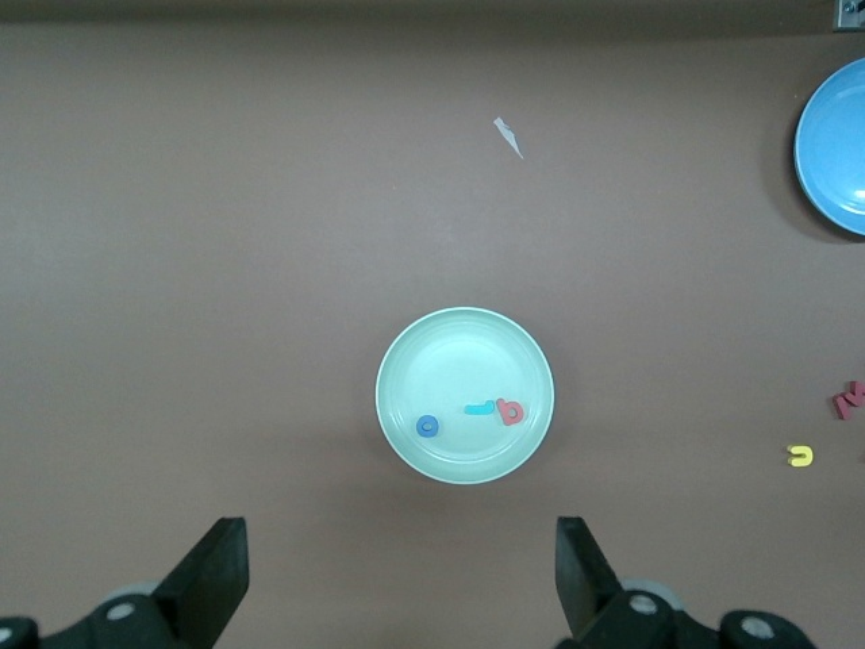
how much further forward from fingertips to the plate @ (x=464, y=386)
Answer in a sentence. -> Ignoring sideways offset, the plate @ (x=464, y=386) is ahead of the fingertips along the gripper's pointing direction by 43.4 cm.
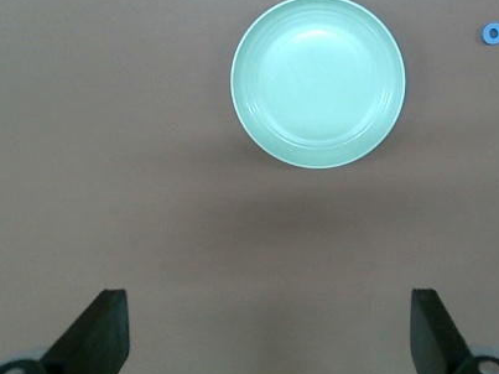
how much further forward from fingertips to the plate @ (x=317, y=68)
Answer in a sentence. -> Ignoring sideways offset, the plate @ (x=317, y=68) is ahead of the fingertips along the gripper's pointing direction by 40.6 cm.
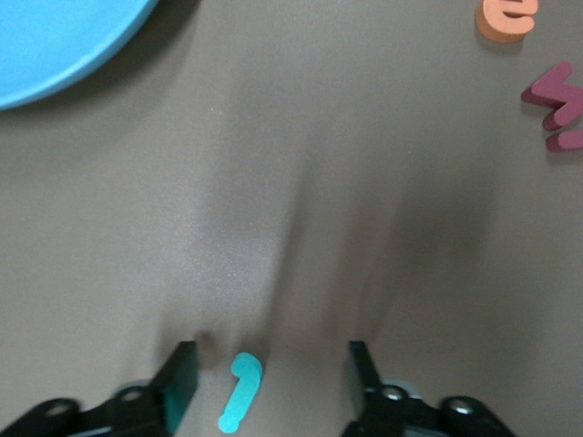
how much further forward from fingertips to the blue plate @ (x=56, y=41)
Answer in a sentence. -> Ignoring sideways offset, the blue plate @ (x=56, y=41) is ahead of the fingertips along the gripper's pointing direction by 1.4 cm.
